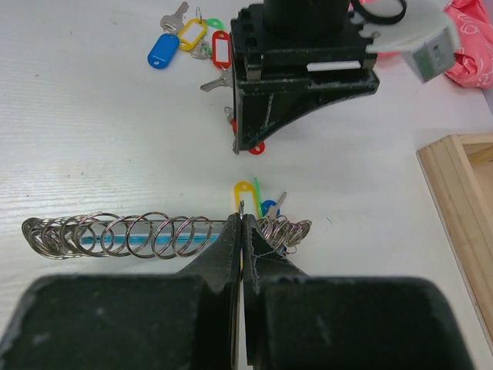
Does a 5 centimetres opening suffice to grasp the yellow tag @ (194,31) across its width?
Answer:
yes
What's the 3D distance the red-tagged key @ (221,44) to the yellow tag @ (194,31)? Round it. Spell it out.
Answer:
three centimetres
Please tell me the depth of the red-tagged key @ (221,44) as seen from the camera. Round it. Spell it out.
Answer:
thirty-four centimetres
